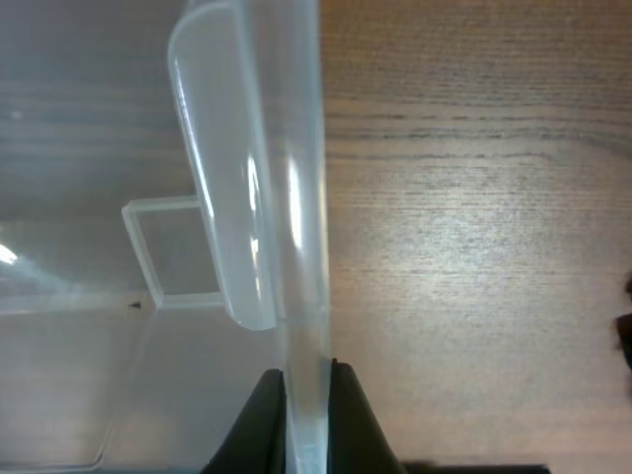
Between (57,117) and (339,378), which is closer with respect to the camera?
(339,378)

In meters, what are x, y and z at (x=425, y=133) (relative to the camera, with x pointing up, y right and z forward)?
(0.049, 0.051, 0.204)

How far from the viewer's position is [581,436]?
1.245ft

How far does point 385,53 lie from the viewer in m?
0.181

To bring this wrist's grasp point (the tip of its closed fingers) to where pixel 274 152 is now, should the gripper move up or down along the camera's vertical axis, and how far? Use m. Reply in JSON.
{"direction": "up", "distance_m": 0.074}

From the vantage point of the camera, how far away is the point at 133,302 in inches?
10.00

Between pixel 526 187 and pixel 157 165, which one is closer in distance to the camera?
pixel 157 165

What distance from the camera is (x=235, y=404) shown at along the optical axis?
322mm

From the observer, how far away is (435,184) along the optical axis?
0.220 meters

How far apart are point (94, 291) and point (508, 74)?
0.246 meters

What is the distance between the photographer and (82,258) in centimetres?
23.2

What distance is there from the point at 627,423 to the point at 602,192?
9.90 inches

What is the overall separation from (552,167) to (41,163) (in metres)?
0.251

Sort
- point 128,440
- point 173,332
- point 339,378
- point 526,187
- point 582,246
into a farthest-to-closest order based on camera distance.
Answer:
point 128,440 > point 173,332 > point 582,246 > point 526,187 > point 339,378

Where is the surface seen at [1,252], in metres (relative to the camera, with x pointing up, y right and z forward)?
(-0.009, -0.175, 0.226)

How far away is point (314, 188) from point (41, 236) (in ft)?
0.491

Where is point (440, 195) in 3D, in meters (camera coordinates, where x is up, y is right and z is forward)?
(0.021, 0.064, 0.224)

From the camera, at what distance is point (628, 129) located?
21.0cm

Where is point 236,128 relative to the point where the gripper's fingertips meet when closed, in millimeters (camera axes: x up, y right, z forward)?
(82, -29, 91)

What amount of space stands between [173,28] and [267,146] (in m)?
0.062

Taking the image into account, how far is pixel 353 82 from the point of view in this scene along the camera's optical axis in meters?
0.187

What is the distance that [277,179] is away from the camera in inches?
8.09

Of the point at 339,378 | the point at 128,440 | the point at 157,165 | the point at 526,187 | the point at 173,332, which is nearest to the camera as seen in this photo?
the point at 339,378

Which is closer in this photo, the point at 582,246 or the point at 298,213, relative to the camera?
the point at 298,213

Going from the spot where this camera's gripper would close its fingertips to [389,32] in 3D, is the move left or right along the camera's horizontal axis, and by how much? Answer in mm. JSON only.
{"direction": "right", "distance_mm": 36}

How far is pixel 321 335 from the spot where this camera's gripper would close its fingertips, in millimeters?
188

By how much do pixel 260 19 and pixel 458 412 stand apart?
0.319 metres
